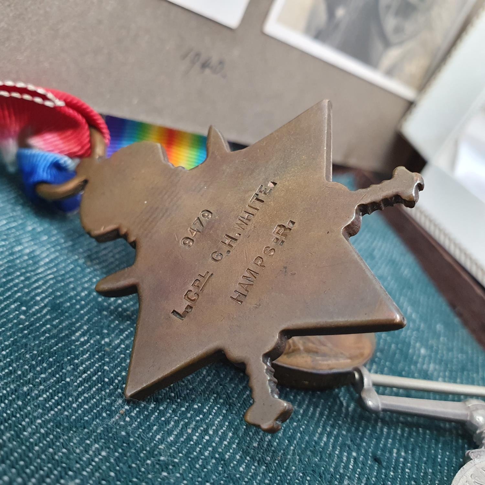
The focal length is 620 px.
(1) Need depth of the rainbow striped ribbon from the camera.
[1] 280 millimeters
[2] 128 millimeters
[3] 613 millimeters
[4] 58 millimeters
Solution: 2
